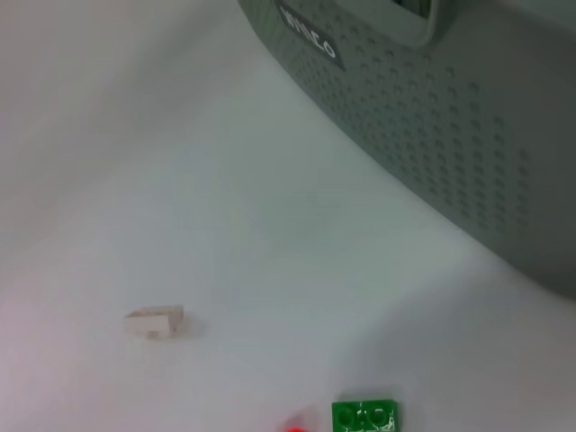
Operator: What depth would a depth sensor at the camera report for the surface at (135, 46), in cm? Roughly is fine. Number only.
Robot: 47
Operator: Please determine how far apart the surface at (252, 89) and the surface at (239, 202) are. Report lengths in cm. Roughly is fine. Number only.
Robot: 9
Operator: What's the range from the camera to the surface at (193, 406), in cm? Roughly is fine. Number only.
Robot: 31
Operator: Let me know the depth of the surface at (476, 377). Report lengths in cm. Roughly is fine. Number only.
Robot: 27
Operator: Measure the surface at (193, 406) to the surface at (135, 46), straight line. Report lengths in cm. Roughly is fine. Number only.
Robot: 31
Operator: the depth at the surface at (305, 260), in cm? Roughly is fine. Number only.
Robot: 33
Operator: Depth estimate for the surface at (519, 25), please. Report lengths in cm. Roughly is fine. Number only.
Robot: 14
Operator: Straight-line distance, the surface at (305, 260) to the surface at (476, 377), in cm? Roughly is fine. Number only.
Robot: 11
